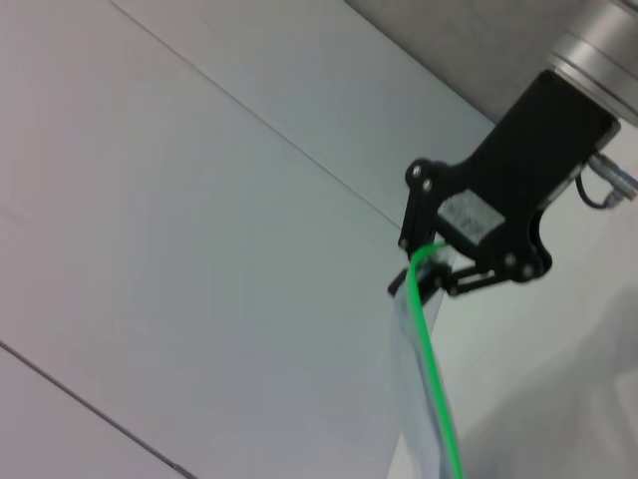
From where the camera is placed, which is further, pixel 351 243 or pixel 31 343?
pixel 351 243

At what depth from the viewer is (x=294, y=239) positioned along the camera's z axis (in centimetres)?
55.8

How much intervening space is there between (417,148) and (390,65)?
0.12m

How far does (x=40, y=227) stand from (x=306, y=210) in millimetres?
235

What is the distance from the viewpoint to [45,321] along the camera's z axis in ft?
1.39

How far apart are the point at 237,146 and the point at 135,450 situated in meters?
0.29

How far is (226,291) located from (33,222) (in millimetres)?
154

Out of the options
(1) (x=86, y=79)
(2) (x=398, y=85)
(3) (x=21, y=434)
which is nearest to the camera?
(3) (x=21, y=434)

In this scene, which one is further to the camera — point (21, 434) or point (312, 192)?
point (312, 192)

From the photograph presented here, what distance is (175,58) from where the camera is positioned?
0.59 meters

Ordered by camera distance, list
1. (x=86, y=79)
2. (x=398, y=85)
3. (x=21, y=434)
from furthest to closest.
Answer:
(x=398, y=85), (x=86, y=79), (x=21, y=434)

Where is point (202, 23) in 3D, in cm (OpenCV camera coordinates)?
(-11.2, -22.5, 62.8)

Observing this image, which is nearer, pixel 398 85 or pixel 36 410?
pixel 36 410

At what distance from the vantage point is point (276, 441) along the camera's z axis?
0.46 m

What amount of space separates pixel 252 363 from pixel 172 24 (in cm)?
34.9

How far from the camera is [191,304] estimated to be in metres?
0.48

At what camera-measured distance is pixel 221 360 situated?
471 mm

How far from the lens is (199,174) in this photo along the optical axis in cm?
54.1

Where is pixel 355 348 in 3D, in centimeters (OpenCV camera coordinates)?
(3.8, 9.4, 53.7)

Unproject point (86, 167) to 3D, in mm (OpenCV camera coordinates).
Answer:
(-182, -60, 492)

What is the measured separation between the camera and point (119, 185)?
1.635 feet

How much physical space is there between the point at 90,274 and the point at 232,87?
251 mm

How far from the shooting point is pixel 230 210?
1.767 feet
